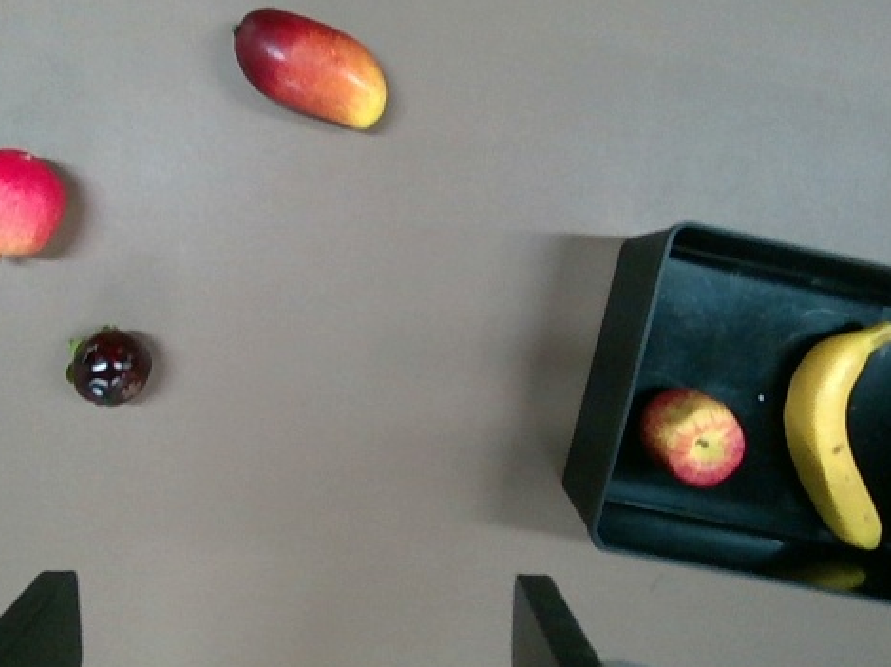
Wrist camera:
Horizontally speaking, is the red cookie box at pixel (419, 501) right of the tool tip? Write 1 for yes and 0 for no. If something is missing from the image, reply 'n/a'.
n/a
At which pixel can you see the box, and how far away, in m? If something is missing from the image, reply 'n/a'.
(606, 422), 0.546 meters
